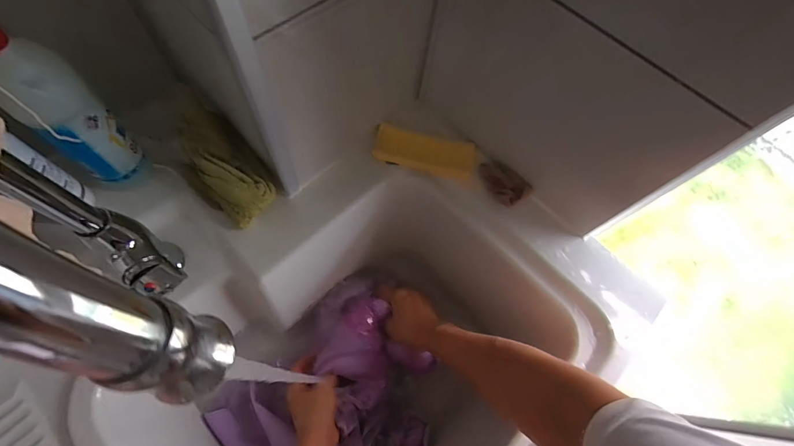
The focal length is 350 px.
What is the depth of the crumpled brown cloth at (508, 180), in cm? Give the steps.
Edges: (479, 163), (521, 199)
Physical span ≈ 7.2 cm
Span in the image = sqrt((521 - 479)^2 + (199 - 163)^2) = 55 px
Depth = focal length * physical span / span in the image = 350 * 7.2 / 55 = 45.8 cm
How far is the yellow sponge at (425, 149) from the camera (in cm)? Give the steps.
Edges: (374, 140), (478, 165)
Physical span ≈ 14.4 cm
Span in the image = sqrt((478 - 374)^2 + (165 - 140)^2) = 107 px
Depth = focal length * physical span / span in the image = 350 * 14.4 / 107 = 47.1 cm
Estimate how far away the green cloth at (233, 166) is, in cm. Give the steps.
Edges: (177, 88), (275, 199)
Physical span ≈ 16.8 cm
Span in the image = sqrt((275 - 177)^2 + (199 - 88)^2) = 148 px
Depth = focal length * physical span / span in the image = 350 * 16.8 / 148 = 39.7 cm
